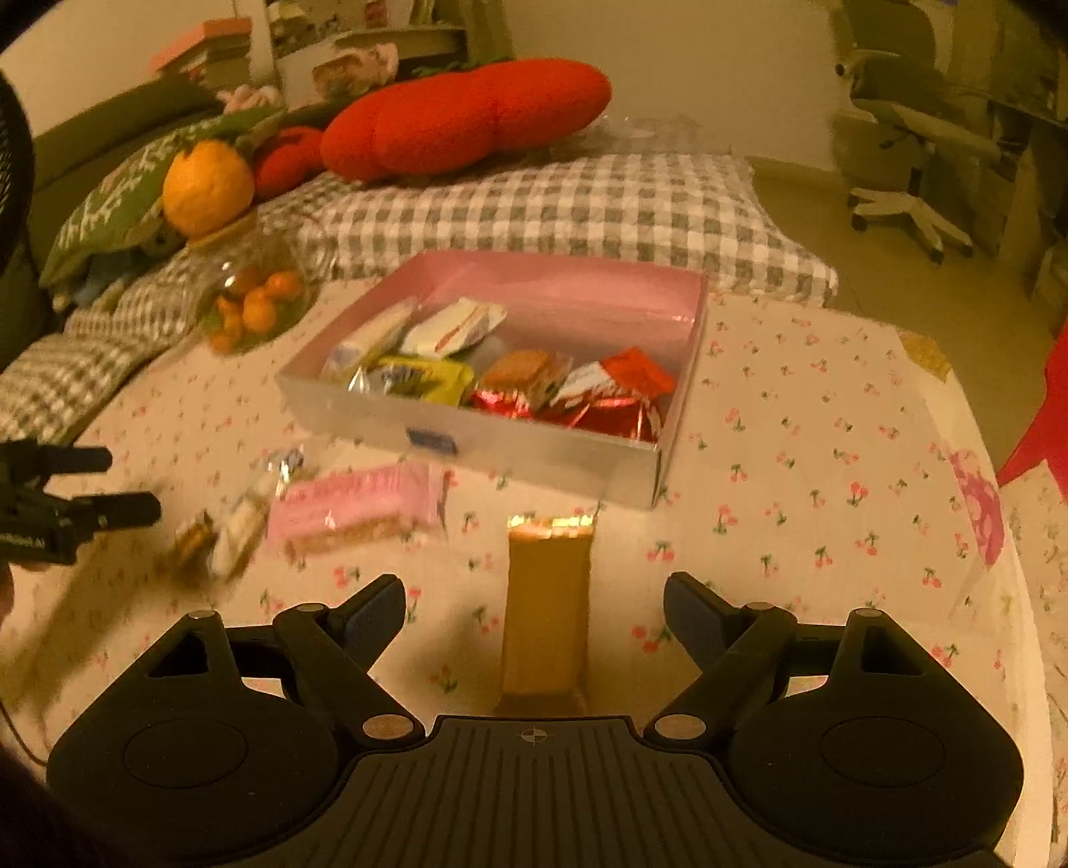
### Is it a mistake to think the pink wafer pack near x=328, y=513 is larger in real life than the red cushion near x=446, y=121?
yes

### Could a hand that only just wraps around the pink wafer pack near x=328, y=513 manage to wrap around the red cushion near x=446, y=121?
no

